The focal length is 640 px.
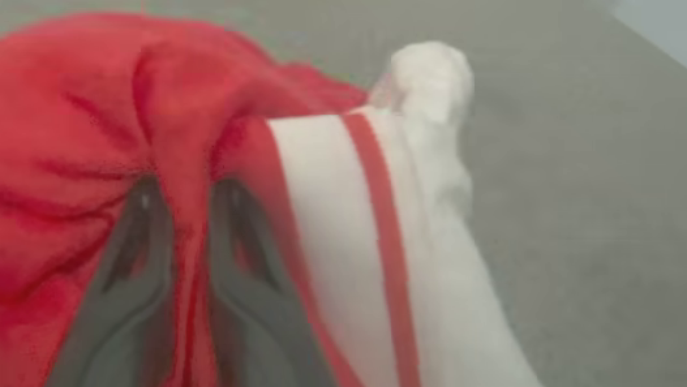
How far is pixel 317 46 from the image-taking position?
33.2cm

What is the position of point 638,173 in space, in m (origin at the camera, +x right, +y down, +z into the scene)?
(0.151, -0.011, 0.367)

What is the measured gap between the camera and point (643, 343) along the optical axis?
0.28 metres

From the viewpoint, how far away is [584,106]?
39.7 centimetres

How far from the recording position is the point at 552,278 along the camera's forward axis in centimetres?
27.9

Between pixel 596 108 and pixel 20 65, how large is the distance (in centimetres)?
35.3

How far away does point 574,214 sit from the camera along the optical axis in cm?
31.5

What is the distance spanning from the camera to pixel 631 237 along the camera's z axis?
1.062 ft

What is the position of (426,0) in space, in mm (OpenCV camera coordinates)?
(53, -128, 429)

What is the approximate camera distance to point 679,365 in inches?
11.11

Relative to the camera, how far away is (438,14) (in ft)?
1.37

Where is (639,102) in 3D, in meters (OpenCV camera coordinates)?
(0.182, -0.058, 0.434)

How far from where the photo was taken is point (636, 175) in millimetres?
364
